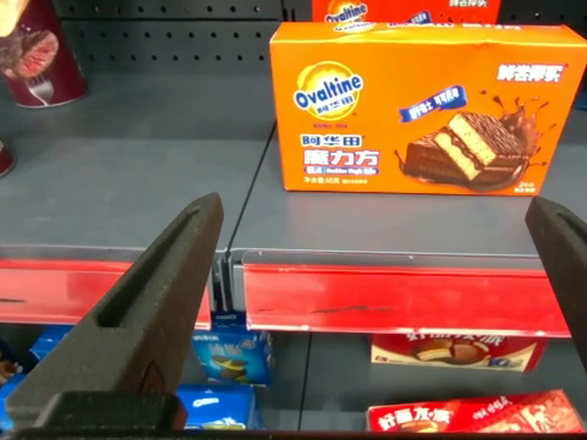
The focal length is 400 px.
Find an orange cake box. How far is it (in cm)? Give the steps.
Pixel: (422, 108)
Edges: (275, 105), (569, 110)
Span in pixels = √((569 − 275)² + (110 − 105)²) = 294 px
Actual span ≈ 17.5 cm
Distance from the camera = focal length × actual span ÷ span in pixels = 400 × 17.5 ÷ 294 = 23.8 cm
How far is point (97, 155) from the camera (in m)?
0.323
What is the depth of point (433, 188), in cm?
27.3
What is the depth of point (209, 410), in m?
0.458
